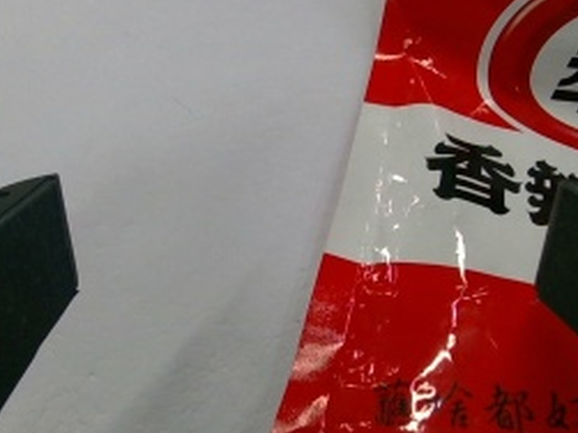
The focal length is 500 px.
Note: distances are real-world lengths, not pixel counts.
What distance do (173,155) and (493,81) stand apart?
0.11m

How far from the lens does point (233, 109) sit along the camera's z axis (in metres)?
0.18

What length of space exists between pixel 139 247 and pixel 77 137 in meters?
0.05

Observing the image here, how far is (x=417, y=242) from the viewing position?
0.446 ft

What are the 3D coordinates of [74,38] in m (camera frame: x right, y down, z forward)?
(-0.088, -0.073, 0.200)

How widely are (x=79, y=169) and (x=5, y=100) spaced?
5.0 cm

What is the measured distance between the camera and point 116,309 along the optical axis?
142 mm

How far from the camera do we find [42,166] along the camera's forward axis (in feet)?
0.55

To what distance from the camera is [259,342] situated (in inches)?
5.31

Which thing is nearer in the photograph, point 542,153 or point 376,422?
point 376,422

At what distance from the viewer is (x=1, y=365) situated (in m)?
0.07

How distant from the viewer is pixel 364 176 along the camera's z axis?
15.2cm

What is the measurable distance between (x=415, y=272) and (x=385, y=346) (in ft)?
0.08

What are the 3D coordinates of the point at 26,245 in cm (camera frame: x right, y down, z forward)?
(-4.2, 0.5, 7.8)

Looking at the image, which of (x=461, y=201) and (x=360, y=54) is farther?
(x=360, y=54)

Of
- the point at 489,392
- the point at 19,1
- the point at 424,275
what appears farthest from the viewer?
the point at 19,1

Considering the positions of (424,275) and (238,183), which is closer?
(424,275)

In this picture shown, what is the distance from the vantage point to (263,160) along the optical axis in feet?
0.54

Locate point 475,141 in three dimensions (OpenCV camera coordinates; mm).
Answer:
(57, -23, 154)

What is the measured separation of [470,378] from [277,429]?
47 mm

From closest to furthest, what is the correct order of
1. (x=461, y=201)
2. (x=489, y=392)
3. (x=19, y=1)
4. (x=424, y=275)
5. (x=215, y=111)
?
(x=489, y=392), (x=424, y=275), (x=461, y=201), (x=215, y=111), (x=19, y=1)

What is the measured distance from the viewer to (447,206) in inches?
5.57

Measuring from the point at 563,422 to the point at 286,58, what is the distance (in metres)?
0.14
